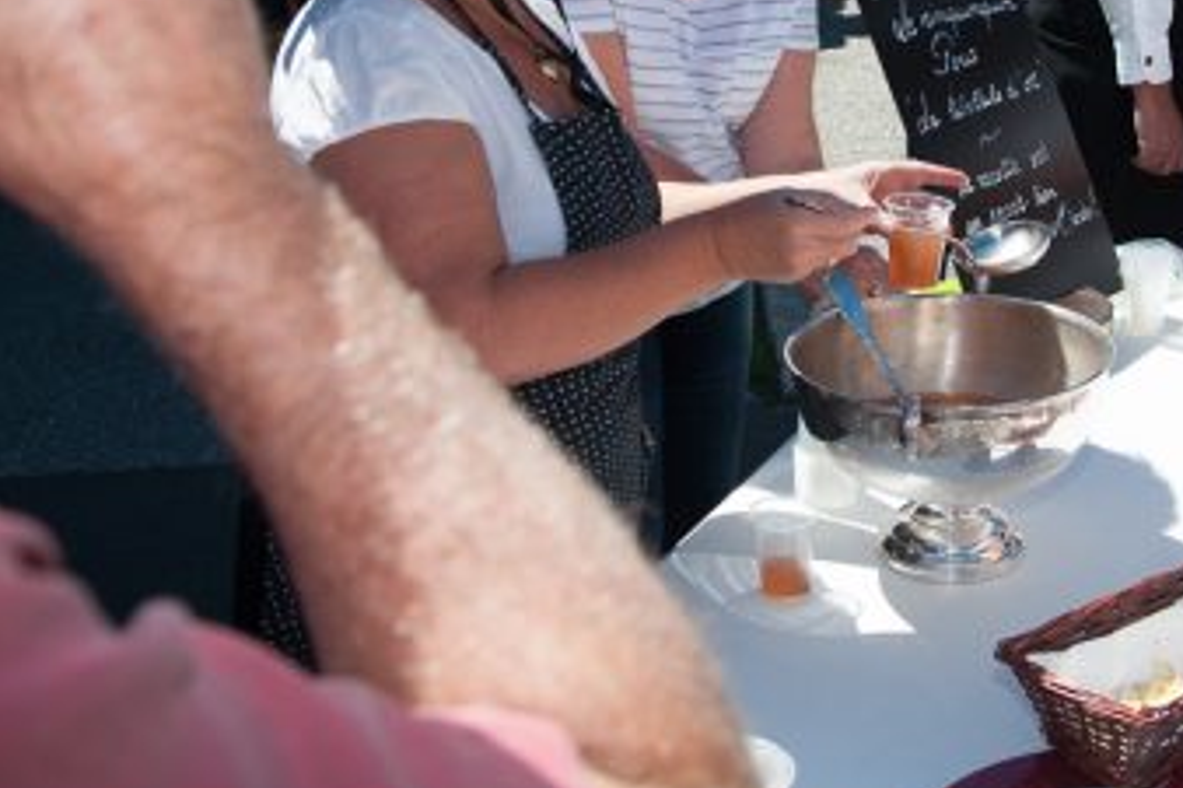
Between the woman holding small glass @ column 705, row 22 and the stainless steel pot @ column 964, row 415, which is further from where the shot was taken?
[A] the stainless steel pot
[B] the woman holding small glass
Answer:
[B]
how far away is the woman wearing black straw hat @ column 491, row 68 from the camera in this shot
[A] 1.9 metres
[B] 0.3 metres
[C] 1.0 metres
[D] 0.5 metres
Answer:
[A]
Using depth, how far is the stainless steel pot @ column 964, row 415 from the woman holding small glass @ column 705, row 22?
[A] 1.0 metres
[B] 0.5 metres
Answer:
[A]
